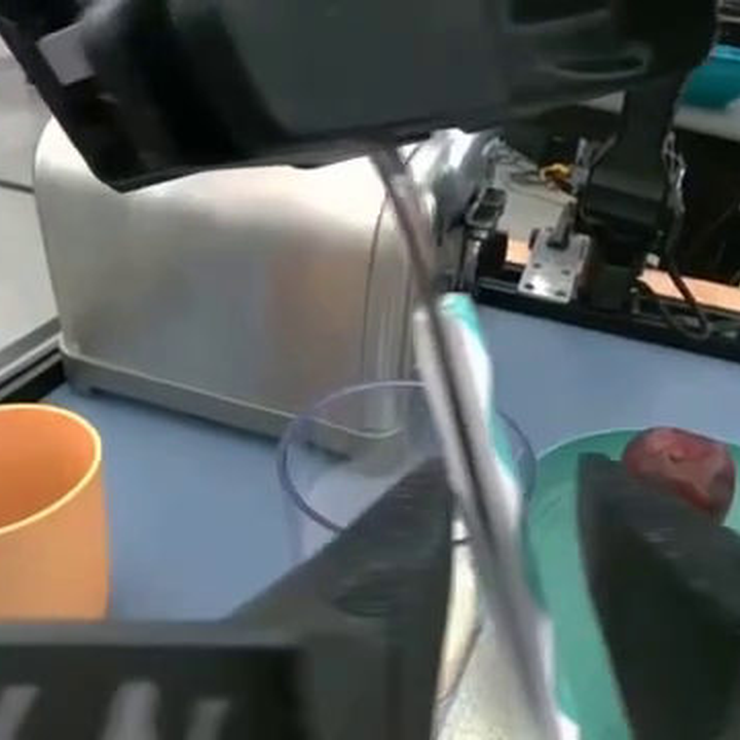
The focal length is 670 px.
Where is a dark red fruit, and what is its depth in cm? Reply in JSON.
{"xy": [677, 461], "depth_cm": 35.6}
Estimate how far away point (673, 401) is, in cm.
56.0
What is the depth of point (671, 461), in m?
0.357
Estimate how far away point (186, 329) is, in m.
0.414
